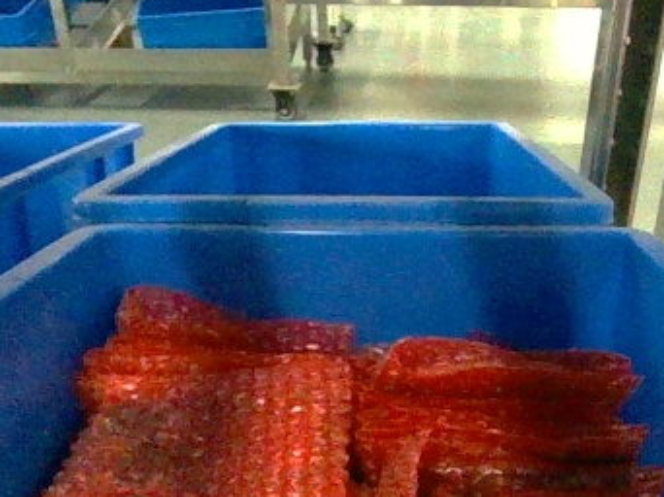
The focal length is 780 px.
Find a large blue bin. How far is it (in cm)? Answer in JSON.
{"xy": [439, 171], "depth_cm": 92.7}
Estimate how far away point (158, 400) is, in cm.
40.2
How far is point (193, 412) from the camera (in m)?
0.388
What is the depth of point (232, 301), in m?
0.489
